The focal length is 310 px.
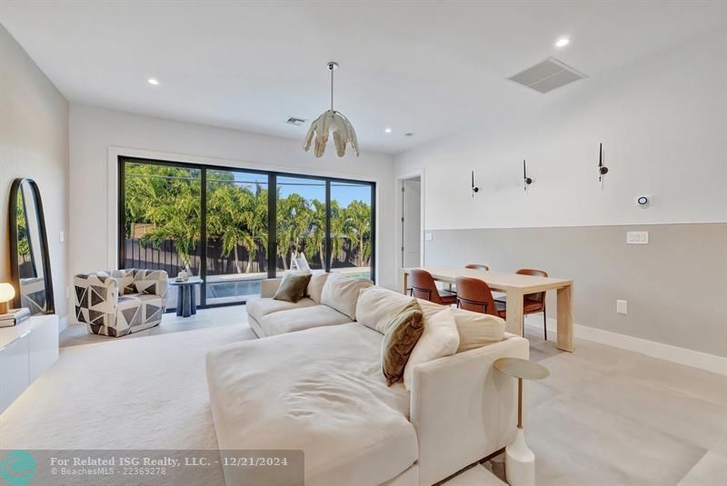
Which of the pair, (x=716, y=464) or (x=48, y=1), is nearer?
(x=716, y=464)

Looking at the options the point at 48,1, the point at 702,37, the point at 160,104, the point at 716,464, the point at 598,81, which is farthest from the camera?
the point at 160,104

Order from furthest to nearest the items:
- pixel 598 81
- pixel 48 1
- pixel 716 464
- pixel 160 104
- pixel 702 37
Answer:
pixel 160 104 → pixel 598 81 → pixel 702 37 → pixel 48 1 → pixel 716 464

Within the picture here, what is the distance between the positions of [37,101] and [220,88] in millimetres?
1746

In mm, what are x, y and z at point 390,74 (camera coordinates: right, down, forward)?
(283, -1787, 3328)

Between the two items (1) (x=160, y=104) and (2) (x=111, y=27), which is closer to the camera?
(2) (x=111, y=27)

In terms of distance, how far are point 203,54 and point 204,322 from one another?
3.17 meters

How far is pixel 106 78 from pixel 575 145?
5.32 metres

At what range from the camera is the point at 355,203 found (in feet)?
20.9

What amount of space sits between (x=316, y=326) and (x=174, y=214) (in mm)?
3407

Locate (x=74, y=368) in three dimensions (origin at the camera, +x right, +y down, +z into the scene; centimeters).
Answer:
(-251, 109, 273)

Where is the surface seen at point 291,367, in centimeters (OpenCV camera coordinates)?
(-40, 68, 173)

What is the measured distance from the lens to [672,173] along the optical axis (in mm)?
2967

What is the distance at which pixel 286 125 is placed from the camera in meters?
4.86

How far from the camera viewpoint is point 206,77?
340cm

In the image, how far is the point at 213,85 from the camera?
3576 millimetres

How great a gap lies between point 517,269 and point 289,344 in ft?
11.3

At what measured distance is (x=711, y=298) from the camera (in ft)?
9.02

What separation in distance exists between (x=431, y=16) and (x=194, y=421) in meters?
3.33

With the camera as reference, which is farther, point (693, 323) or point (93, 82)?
point (93, 82)

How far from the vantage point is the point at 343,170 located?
6023 mm

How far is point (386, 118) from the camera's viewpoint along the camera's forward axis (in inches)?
180

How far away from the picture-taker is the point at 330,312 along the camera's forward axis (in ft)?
9.71
